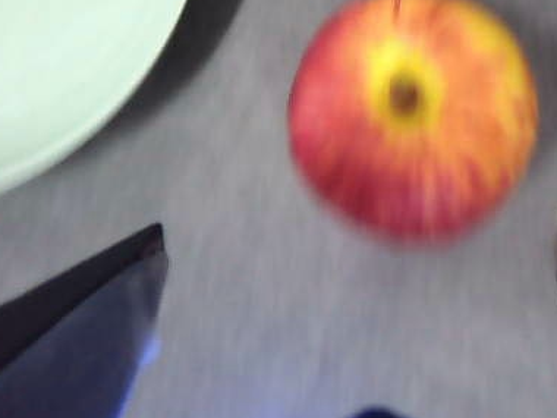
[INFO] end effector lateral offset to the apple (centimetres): right by 1.3
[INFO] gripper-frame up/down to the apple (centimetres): up by 0.7
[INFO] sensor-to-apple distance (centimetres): 18.4
